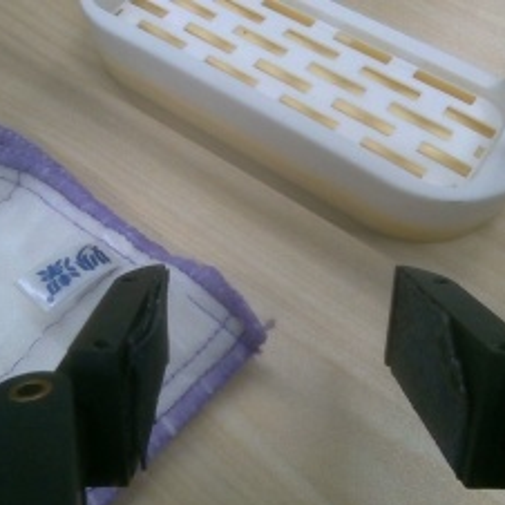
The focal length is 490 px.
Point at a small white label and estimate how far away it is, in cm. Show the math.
Location: (68, 273)
Edge pixels: (29, 295), (111, 254)
Size in the image = √((111 - 29)² + (295 - 254)²) = 92 px
Real size ≈ 2.6 cm
Distance from the camera = focal length · real size / size in the image = 490 · 2.6 / 92 = 13.8 cm
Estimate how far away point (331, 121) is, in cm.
15.9
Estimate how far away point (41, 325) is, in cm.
14.1
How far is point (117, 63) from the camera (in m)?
0.174
